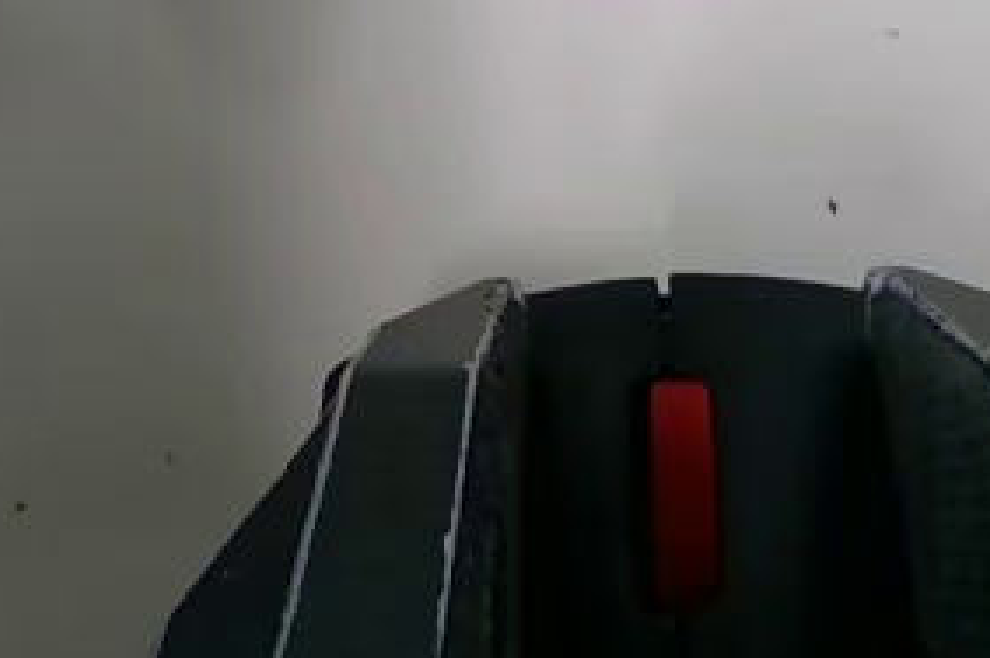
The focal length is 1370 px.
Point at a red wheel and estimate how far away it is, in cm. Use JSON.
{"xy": [673, 474], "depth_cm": 9.0}
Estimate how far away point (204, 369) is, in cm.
11.6
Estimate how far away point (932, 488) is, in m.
0.08
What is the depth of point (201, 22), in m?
0.13
